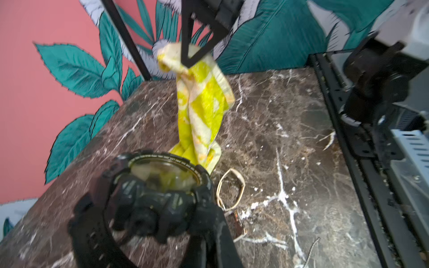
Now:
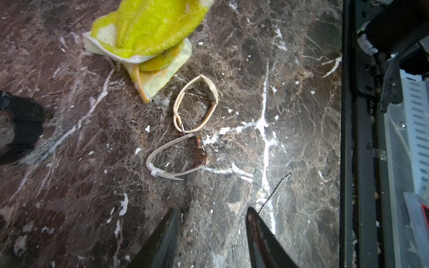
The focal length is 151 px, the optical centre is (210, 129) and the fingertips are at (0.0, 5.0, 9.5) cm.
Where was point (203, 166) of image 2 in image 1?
[243, 237]
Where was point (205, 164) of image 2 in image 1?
[243, 234]
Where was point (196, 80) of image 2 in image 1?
[228, 172]
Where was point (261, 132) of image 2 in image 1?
[284, 203]
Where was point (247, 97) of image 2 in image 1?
[266, 176]
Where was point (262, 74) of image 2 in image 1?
[274, 157]
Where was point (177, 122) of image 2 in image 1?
[220, 204]
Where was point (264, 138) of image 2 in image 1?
[288, 207]
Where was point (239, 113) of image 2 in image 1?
[263, 190]
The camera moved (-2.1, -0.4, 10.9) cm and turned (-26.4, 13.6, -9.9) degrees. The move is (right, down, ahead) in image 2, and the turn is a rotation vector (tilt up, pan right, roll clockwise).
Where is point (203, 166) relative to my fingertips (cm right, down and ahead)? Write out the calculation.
Same point in image 1: (243, 237)
Lens distortion: small, but non-square pixels can throw off triangulation
Depth ≈ 16.8 cm
Right of the camera ≈ -0.8 cm
Down from the camera ≈ 3.8 cm
From the fingertips = (right, down, depth) - fingertips = (-0.8, 3.8, 16.8) - (0.0, 5.0, 9.5) = (-0.8, -1.2, 7.3) cm
Would closing now pinch that exact spot? no
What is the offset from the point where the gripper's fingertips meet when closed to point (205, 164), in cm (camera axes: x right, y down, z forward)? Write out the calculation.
Same point in image 1: (243, 234)
Lens distortion: small, but non-square pixels can throw off triangulation
Depth ≈ 16.5 cm
Right of the camera ≈ -0.6 cm
Down from the camera ≈ 3.5 cm
From the fingertips = (right, down, depth) - fingertips = (-0.6, 3.5, 16.5) - (0.0, 5.0, 9.5) = (-0.6, -1.5, 7.0) cm
Would closing now pinch that exact spot? no
